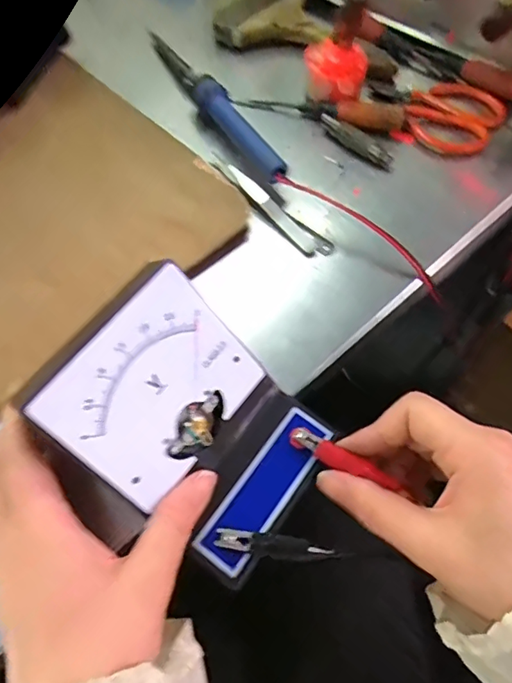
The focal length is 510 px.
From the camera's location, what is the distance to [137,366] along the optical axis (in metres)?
0.235

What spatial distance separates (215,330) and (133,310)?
0.044 meters

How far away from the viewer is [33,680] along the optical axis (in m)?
0.185

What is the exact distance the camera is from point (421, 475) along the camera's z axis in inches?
10.81

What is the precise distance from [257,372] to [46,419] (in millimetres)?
108

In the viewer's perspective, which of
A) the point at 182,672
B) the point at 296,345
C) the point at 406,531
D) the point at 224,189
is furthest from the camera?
the point at 224,189

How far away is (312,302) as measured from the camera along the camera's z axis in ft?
1.091

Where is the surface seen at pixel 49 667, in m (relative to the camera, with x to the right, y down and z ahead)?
(-0.075, 0.119, 0.187)

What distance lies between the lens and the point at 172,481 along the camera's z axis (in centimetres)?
24.8

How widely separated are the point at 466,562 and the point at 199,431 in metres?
0.135

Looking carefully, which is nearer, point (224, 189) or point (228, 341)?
point (228, 341)

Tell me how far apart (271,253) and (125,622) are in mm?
240

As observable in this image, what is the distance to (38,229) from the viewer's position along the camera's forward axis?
1.191 ft

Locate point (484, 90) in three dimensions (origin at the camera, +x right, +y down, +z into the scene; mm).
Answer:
(190, -209, 427)

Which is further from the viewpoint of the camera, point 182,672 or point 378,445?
point 378,445

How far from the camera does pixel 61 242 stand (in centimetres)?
35.5

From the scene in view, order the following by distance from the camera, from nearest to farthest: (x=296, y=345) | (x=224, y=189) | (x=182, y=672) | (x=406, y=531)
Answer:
(x=182, y=672)
(x=406, y=531)
(x=296, y=345)
(x=224, y=189)

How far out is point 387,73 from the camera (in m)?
0.441

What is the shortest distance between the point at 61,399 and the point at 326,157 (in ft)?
0.938

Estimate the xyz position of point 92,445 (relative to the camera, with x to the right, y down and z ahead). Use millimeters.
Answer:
(-72, 45, 224)

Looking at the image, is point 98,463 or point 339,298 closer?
point 98,463

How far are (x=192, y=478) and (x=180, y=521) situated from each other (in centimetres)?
2.0

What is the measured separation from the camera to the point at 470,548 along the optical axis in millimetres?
227
